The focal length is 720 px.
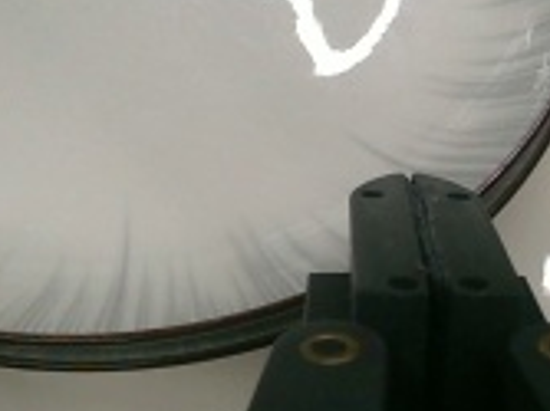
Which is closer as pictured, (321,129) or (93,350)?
(93,350)

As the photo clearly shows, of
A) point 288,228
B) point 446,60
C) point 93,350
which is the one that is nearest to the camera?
point 93,350

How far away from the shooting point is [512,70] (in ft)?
0.48

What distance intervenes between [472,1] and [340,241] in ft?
0.23

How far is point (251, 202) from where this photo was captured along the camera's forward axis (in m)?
0.14

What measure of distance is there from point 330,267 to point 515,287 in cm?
5.8

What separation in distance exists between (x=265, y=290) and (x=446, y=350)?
5.6 centimetres

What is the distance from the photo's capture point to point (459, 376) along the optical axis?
73mm

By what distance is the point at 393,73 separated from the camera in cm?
16.1

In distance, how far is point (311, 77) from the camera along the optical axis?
16.3 centimetres

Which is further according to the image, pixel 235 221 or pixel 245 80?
pixel 245 80

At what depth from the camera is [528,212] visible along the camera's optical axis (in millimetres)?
134

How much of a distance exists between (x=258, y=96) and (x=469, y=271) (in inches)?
3.65

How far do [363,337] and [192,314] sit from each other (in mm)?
58

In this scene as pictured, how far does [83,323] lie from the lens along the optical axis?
0.12 metres

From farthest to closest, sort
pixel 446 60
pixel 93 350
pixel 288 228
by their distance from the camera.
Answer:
pixel 446 60 → pixel 288 228 → pixel 93 350

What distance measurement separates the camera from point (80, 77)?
15.9 centimetres

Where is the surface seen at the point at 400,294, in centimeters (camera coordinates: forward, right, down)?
(7.5, 1.3, 0.9)

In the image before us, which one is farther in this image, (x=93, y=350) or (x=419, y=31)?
(x=419, y=31)

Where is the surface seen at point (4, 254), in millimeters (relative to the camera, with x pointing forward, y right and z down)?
(131, -47, 9)

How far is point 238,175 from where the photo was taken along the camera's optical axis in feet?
0.48

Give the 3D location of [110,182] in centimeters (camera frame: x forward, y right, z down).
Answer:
(14.5, -3.2, -0.4)

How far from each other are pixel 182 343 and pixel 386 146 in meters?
0.07
